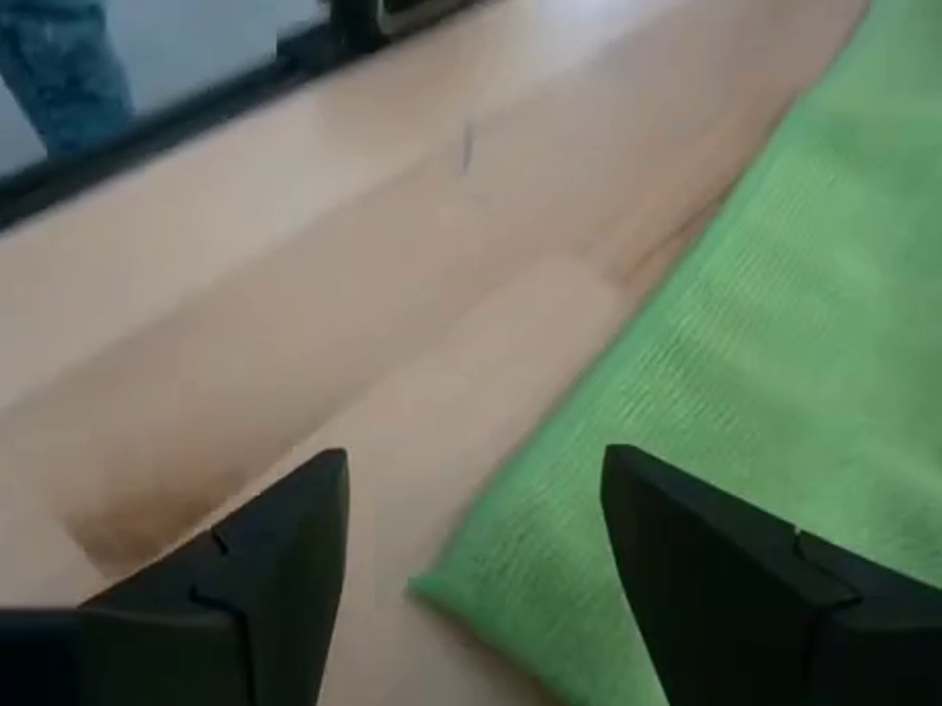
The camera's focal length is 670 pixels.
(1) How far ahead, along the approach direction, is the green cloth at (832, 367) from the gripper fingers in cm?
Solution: 6.5cm from the fingertips.
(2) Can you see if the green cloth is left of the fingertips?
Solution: no
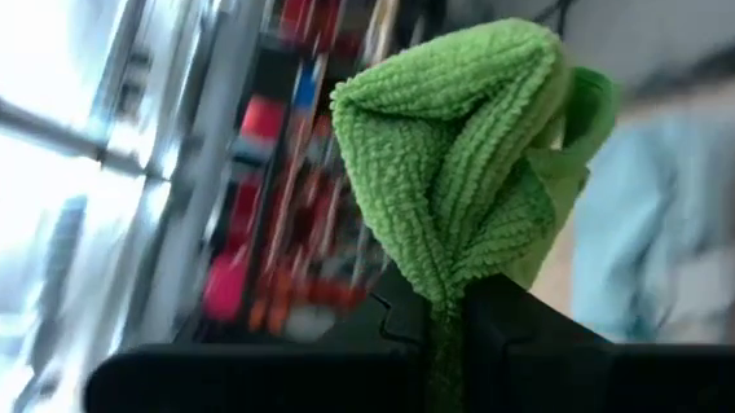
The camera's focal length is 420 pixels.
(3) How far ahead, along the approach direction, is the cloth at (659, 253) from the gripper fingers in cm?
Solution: 16.8cm from the fingertips.
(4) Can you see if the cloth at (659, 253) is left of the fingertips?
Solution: no
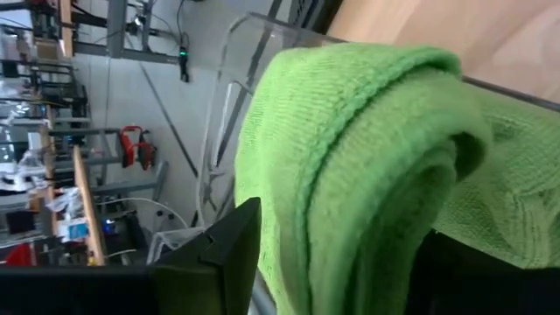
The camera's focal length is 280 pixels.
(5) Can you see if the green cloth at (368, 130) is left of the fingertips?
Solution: no
